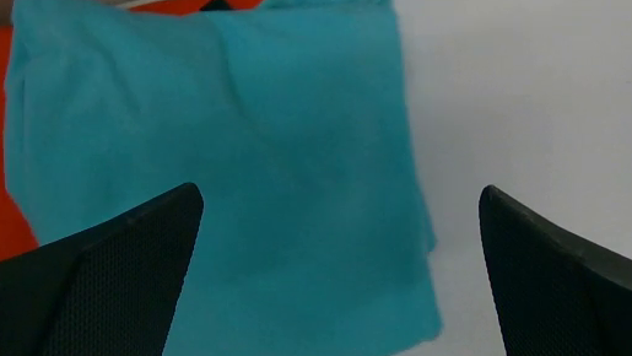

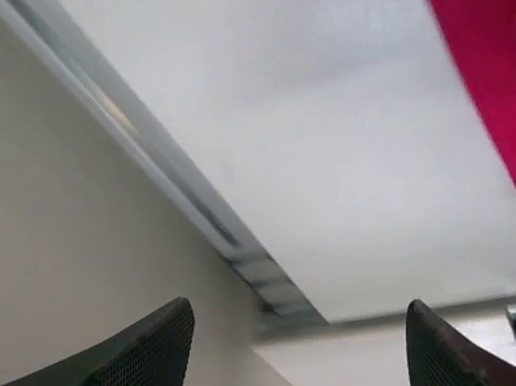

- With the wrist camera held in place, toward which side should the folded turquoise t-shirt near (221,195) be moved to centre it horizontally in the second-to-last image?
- right
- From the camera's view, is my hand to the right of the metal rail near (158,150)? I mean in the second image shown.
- yep
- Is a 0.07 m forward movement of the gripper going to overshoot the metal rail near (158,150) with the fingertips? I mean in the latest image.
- nope
